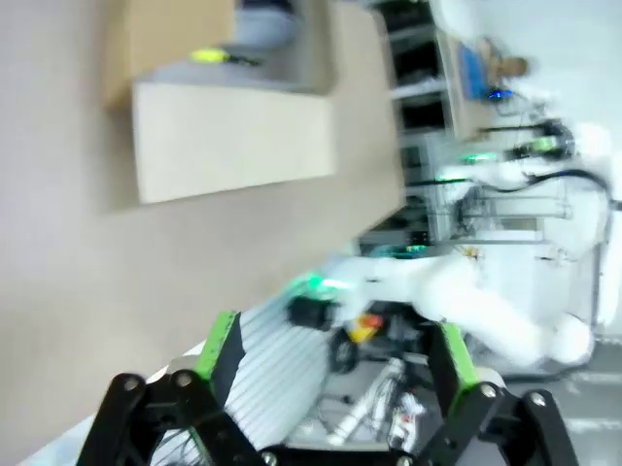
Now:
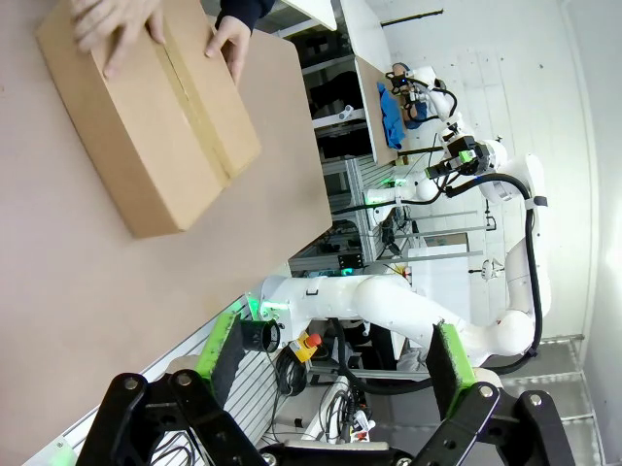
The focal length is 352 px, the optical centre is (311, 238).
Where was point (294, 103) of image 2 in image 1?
[369, 75]
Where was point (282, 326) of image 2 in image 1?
[338, 305]
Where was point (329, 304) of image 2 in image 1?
[389, 286]
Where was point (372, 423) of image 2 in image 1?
[419, 407]
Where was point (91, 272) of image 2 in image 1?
[140, 251]
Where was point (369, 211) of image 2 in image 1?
[446, 187]
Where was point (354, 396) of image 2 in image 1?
[405, 379]
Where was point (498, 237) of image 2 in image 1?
[573, 227]
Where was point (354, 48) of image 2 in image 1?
[436, 20]
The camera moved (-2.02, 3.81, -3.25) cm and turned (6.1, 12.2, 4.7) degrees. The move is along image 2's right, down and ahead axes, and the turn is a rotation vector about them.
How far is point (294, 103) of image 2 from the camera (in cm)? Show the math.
Match in image 1: (369, 75)
Lens distortion: too large to triangulate
Depth ≈ 95.9 cm
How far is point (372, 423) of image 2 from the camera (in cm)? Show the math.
Match in image 1: (419, 407)
Lens distortion: too large to triangulate
Depth ≈ 124.6 cm
